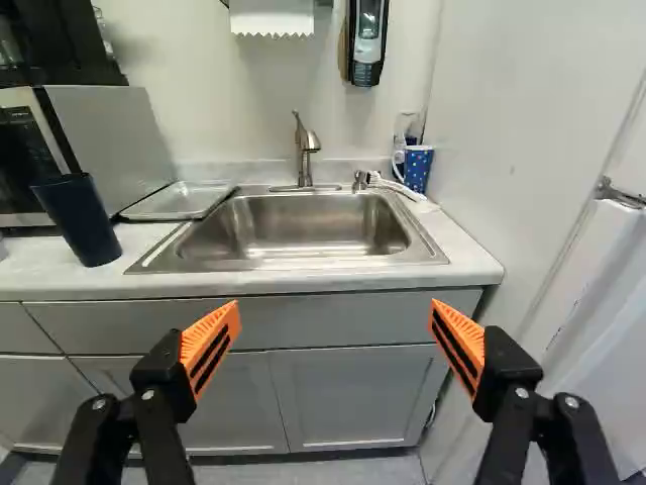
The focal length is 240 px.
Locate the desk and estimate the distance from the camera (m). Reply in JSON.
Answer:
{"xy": [459, 246], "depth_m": 0.491}

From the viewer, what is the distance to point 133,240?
1.744 ft

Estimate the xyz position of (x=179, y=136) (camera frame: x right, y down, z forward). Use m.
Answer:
(-0.528, -0.401, 0.818)

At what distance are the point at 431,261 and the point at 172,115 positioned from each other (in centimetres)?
92.4

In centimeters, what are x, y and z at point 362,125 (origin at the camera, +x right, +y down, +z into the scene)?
(10.6, -43.6, 81.7)

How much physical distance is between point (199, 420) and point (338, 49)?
111.2cm

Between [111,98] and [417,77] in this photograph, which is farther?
[417,77]

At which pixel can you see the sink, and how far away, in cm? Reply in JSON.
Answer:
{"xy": [294, 230], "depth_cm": 81.9}

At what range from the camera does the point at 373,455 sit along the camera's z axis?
2.643 ft

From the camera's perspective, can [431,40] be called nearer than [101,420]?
No

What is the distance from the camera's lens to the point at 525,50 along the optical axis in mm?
367

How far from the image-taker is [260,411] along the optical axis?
60.6 cm

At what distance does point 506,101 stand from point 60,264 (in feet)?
2.940

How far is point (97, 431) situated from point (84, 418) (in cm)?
1.0

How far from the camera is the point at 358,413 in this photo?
2.135 ft

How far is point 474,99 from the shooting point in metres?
0.506

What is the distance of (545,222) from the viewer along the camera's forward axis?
1.126 feet

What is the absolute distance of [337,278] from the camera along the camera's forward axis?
1.398ft

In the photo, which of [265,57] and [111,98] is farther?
[265,57]
